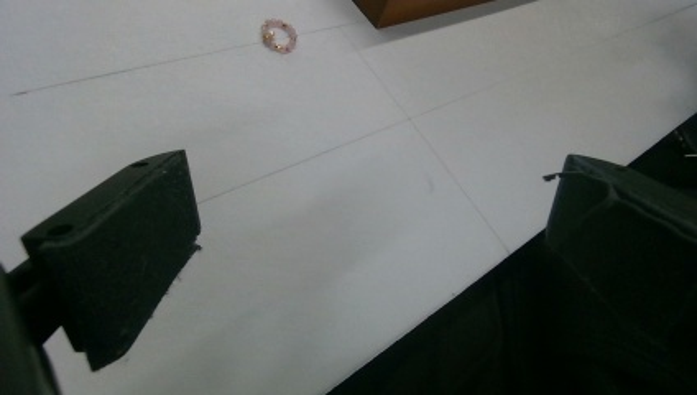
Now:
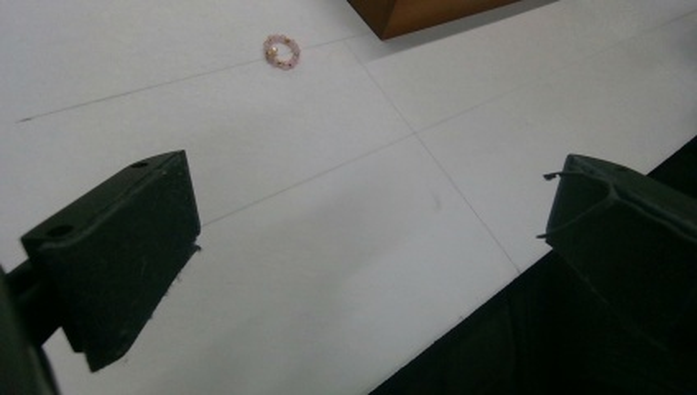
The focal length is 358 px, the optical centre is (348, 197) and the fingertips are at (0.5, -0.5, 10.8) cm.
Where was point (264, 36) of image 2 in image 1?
[261, 20]
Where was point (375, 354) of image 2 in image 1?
[364, 341]
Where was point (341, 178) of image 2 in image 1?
[337, 160]
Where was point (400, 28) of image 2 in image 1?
[395, 17]
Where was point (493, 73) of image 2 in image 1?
[485, 64]
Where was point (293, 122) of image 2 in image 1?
[290, 105]
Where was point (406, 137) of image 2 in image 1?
[402, 122]
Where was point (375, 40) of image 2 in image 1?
[371, 28]
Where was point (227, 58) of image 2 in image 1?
[225, 40]
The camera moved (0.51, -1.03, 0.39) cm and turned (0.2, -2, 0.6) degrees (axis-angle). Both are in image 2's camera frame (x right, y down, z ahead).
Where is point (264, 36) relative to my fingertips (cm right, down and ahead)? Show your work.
In image 1: (261, 20)
Lens distortion: small
Without the rotation = (261, 20) rotated by (-0.2, 2, -0.6) degrees = (272, 24)
Disparity in y = 24 − 36 = -12 px
Pixels from centre = 24 − 197 = -173 px
Depth = (focal length × move down − pixels from centre × move ahead) / disparity = (358 × (-1.03) − (-173) × 0.39) / (-12) = (-368.74 − (-67.47)) / (-12) = -301.27 / (-12) = 25.1 cm
Right of the camera = (x − centre x) × depth / focal length = (264 − 348) × 25.1 / 358 = -5.9 cm
Down from the camera = (y − centre y) × depth / focal length = (36 − 197) × 25.1 / 358 = -11.3 cm
Offset = (right, down, depth) − fingertips = (-5.9, -11.3, 25.1) − (0.5, -0.5, 10.8) = (-6.4, -10.8, 14.3) cm
Between the fingers? no
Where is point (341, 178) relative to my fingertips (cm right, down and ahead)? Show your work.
In image 1: (337, 160)
Lens distortion: small
Without the rotation = (337, 160) rotated by (-0.2, 2, -0.6) degrees = (349, 161)
Disparity in y = 161 − 178 = -17 px
Pixels from centre = 161 − 197 = -36 px
Depth = (focal length × move down − pixels from centre × move ahead) / disparity = (358 × (-1.03) − (-36) × 0.39) / (-17) = (-368.74 − (-14.04)) / (-17) = -354.7 / (-17) = 20.9 cm
Right of the camera = (x − centre x) × depth / focal length = (341 − 348) × 20.9 / 358 = -0.4 cm
Down from the camera = (y − centre y) × depth / focal length = (178 − 197) × 20.9 / 358 = -1.1 cm
Offset = (right, down, depth) − fingertips = (-0.4, -1.1, 20.9) − (0.5, -0.5, 10.8) = (-0.9, -0.6, 10.1) cm
Between the fingers? no
